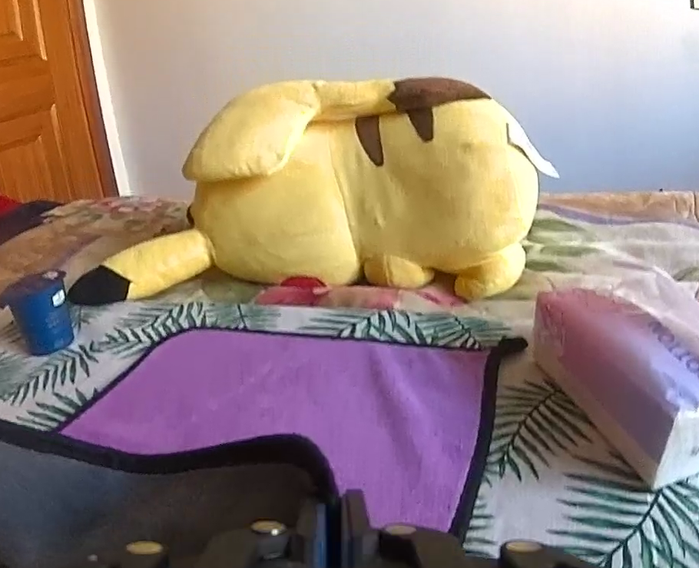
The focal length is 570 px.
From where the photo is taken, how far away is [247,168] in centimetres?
55.4

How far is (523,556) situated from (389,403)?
279 millimetres

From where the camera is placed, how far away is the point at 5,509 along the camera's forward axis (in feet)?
0.636

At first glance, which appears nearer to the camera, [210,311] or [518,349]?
[518,349]

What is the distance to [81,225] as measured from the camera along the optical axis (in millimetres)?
842

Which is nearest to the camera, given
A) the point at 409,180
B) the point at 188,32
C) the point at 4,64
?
the point at 409,180

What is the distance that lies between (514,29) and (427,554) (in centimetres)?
150.1

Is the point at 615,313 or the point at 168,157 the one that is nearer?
the point at 615,313

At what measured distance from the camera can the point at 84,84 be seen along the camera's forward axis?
1.671 meters

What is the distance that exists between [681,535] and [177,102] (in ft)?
5.913

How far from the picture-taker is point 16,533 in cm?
19.4

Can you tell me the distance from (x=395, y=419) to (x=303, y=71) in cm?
141.5

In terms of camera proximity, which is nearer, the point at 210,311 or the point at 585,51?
the point at 210,311

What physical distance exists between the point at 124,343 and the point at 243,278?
0.174 metres

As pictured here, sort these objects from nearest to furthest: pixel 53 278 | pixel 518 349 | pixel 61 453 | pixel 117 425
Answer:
pixel 61 453
pixel 117 425
pixel 518 349
pixel 53 278

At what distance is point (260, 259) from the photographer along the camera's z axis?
0.582 meters

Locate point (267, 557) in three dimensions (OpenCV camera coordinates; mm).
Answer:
(-14, 45, 86)

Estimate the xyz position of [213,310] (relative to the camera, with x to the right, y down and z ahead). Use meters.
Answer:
(-0.126, 0.023, 0.520)

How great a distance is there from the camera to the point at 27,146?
1476mm

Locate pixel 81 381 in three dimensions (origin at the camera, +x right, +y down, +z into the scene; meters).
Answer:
(-0.218, 0.074, 0.424)

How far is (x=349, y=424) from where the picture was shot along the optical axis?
0.339m

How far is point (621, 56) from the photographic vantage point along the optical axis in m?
1.267

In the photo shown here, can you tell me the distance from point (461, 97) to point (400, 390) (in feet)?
1.087
